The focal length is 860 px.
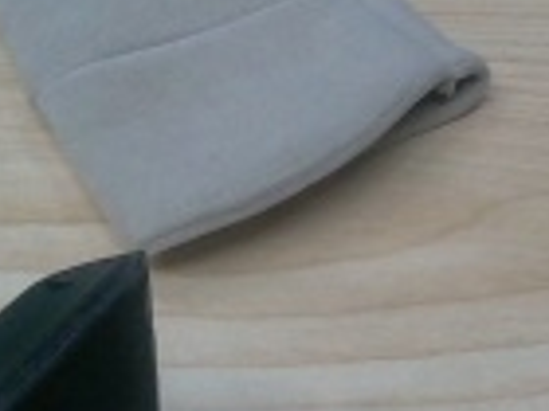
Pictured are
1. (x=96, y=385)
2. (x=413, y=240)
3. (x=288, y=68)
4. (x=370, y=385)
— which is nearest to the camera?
(x=96, y=385)

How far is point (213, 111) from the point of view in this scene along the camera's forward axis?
0.175 meters

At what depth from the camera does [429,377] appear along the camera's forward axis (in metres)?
0.138

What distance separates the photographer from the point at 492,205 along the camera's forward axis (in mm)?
164

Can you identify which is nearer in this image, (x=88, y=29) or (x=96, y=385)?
(x=96, y=385)

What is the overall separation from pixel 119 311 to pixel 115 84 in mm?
107

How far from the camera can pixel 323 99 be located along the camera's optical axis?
173mm

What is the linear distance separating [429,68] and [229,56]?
0.043 m

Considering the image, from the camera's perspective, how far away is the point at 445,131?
0.598ft

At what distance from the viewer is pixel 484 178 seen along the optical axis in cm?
17.1

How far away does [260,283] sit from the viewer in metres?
0.157

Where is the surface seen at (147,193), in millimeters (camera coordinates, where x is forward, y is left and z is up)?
(164, 23, 2)

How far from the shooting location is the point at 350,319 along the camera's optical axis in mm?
149

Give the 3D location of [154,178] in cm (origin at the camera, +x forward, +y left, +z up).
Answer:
(16.6, 2.2, 0.5)

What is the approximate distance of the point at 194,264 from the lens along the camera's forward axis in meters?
0.163

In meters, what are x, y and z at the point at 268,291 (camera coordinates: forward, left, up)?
(0.156, 0.001, -0.016)

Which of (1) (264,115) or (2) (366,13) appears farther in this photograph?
(2) (366,13)

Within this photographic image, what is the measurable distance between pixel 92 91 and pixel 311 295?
2.64 inches

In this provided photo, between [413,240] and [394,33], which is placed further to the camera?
[394,33]

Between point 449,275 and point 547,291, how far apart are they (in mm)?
18

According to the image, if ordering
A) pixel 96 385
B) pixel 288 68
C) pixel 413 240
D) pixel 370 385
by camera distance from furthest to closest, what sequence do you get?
pixel 288 68
pixel 413 240
pixel 370 385
pixel 96 385

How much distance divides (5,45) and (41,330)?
143 millimetres
